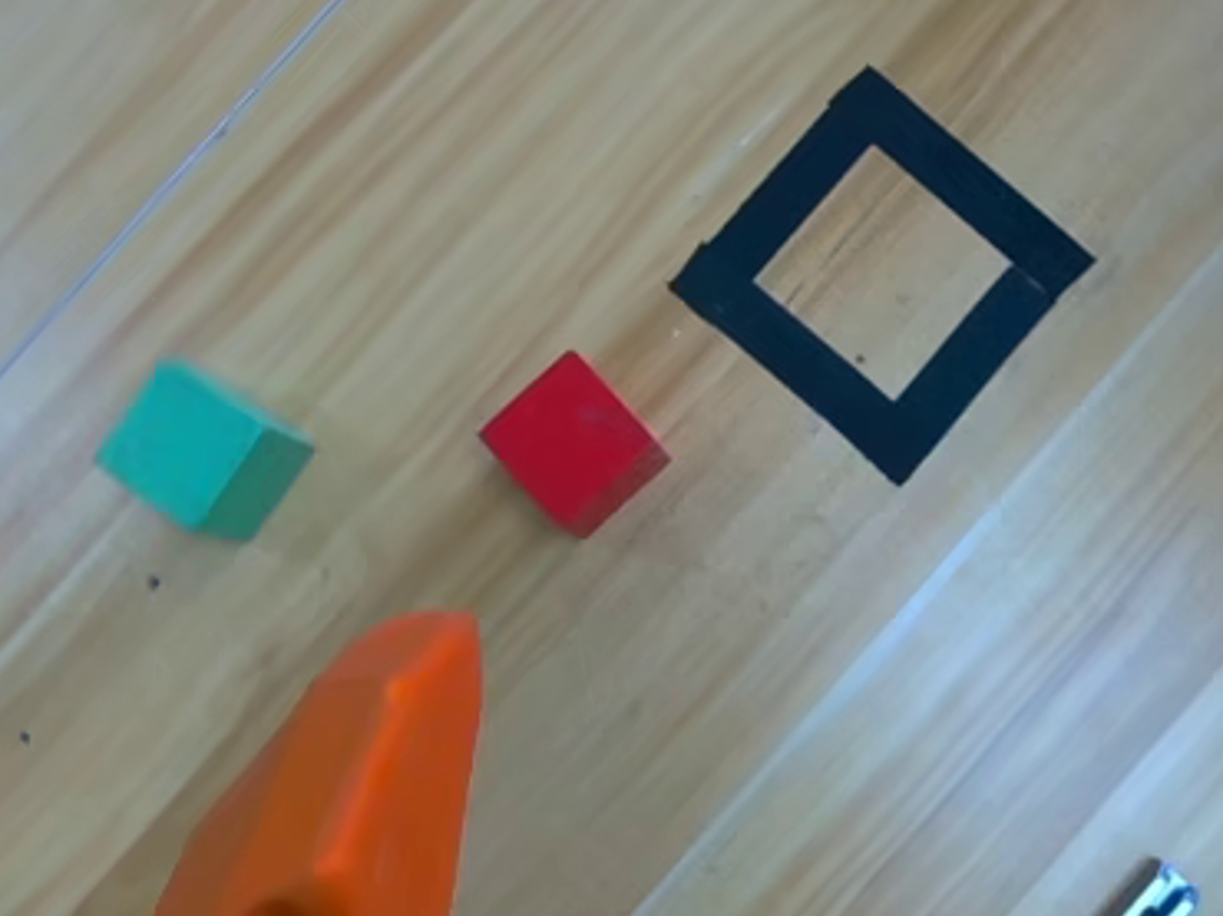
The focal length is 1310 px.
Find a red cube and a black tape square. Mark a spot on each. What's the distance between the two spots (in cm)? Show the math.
Red cube: pixel (573, 448), depth ≈ 39.4 cm
Black tape square: pixel (897, 434), depth ≈ 43.3 cm
Gap across the image ≈ 10.2 cm
Depth gap = 43.3 − 39.4 = 3.9 cm
Distance = √(gap across the image² + depth gap²) = √(10.2² + 3.9²) = 10.9 cm
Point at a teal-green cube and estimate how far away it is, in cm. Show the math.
Position in the image: (199, 451)
Edges: (133, 406), (276, 502)
Apparent size = √((276 − 133)² + (502 − 406)²) = 172 px
Real size ≈ 5.1 cm
Distance from the camera = focal length × real size / apparent size = 1310 × 5.1 / 172 = 38.8 cm
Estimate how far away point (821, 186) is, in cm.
43.9
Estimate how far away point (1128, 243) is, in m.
0.44
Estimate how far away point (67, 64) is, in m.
0.45
